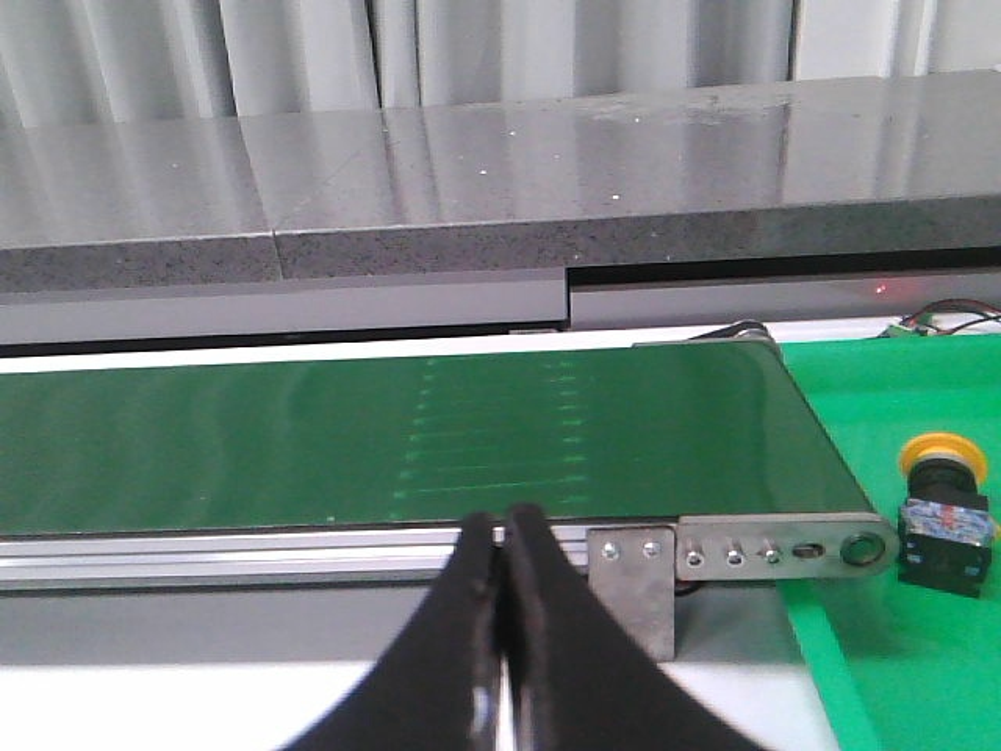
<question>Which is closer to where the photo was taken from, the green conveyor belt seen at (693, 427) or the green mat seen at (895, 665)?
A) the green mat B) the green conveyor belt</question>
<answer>A)</answer>
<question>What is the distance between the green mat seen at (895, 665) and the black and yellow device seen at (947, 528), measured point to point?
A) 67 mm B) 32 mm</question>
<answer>A)</answer>
